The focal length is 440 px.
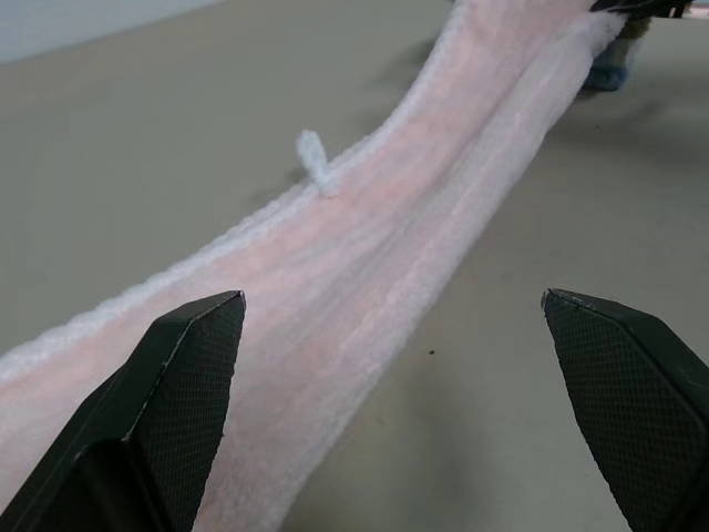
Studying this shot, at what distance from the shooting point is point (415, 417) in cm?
14.4

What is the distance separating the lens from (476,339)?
0.164 meters

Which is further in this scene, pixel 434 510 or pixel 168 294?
pixel 168 294

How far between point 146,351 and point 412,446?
3.75 inches

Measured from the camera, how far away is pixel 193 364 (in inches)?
2.90

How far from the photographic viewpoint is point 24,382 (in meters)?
0.160

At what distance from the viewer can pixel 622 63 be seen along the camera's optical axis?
0.293m

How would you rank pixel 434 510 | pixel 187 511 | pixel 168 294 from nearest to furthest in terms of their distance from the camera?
pixel 187 511 → pixel 434 510 → pixel 168 294

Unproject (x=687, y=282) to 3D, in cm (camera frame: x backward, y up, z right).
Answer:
(-17.9, -0.6, 13.8)

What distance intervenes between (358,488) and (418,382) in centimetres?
4.1

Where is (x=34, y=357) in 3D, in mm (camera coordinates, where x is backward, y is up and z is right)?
(-167, -35, -124)

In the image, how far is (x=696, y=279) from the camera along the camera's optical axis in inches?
7.08

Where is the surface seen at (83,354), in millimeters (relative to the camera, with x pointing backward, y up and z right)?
(-165, -33, -104)

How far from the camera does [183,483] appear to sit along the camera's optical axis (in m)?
0.068

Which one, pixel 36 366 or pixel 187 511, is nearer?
pixel 187 511

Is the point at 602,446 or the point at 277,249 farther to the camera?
the point at 277,249

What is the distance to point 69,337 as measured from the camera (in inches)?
6.72

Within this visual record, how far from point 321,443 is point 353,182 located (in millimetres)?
139

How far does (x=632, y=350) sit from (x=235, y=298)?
0.079m

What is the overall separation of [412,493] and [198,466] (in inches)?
2.95

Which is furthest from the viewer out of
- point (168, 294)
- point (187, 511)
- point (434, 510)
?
point (168, 294)

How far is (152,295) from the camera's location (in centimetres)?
18.1
